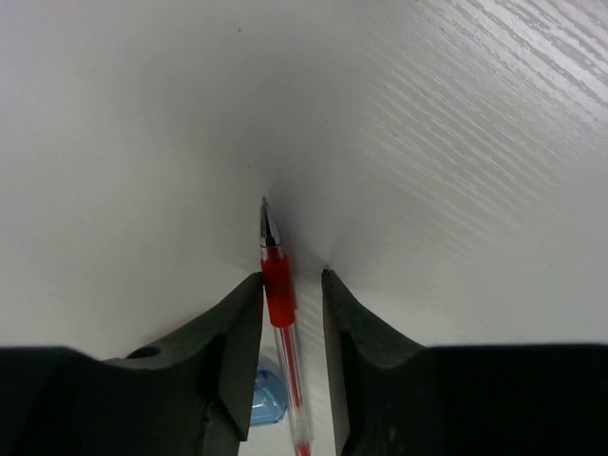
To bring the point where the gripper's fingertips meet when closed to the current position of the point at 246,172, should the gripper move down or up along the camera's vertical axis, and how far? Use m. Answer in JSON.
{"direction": "up", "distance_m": 0.041}

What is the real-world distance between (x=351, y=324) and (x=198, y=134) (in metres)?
0.088

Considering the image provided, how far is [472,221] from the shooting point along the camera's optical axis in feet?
0.435

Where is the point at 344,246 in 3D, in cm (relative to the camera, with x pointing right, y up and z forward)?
(1.5, -0.6, 14.5)

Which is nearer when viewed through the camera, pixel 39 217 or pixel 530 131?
pixel 530 131

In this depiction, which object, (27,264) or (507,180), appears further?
(27,264)

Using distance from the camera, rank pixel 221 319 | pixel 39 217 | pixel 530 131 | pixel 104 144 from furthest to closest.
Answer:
1. pixel 39 217
2. pixel 104 144
3. pixel 530 131
4. pixel 221 319

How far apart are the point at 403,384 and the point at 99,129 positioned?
0.474 ft

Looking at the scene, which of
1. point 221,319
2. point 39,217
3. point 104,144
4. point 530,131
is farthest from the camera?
point 39,217

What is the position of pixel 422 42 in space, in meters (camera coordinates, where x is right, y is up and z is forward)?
(0.035, 0.056, 0.112)

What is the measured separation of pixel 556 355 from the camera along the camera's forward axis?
0.034 meters

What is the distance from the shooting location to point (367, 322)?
0.093 m

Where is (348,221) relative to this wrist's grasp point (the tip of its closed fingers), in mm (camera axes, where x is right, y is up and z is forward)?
(21, 23, -9)

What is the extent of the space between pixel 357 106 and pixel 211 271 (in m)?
0.090

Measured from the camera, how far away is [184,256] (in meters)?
0.159

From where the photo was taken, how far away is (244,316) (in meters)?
0.105

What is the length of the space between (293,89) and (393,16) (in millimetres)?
37

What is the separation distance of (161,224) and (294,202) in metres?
0.058

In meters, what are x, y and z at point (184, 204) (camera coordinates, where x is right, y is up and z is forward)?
(-0.048, 0.010, 0.149)

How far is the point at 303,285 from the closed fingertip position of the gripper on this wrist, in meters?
0.009

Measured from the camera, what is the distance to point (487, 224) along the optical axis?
0.433 feet

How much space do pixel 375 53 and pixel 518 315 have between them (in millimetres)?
111

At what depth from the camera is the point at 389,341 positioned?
0.081 metres

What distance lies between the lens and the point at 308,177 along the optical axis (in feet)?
0.445

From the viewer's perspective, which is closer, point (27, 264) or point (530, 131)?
point (530, 131)

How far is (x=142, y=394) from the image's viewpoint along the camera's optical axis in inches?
1.87

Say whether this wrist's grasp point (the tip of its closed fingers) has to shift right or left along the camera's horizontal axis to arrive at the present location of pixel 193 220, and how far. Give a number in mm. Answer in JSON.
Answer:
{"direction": "left", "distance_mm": 40}
